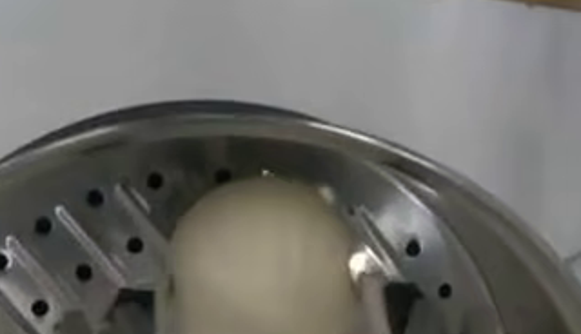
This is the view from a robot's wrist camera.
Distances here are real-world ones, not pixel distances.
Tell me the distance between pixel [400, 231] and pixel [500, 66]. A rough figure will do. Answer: Approx. 0.22 metres
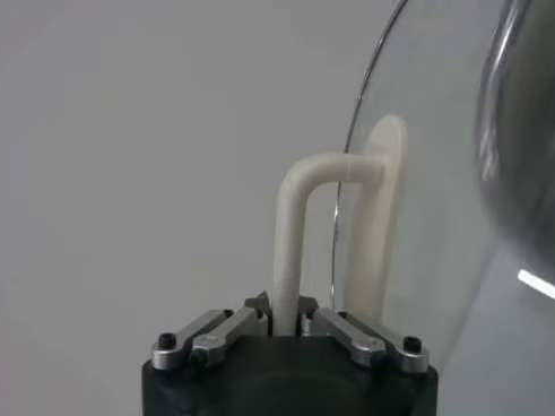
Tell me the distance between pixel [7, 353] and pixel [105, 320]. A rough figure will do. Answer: Approx. 0.18 metres
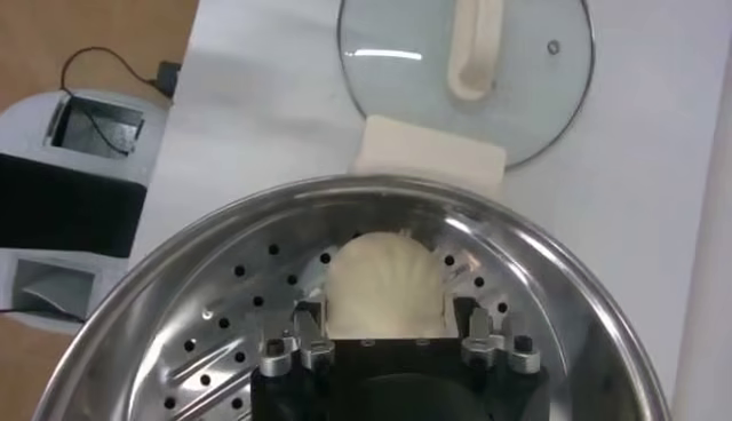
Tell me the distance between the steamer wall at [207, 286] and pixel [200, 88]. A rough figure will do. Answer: Approx. 0.24 metres
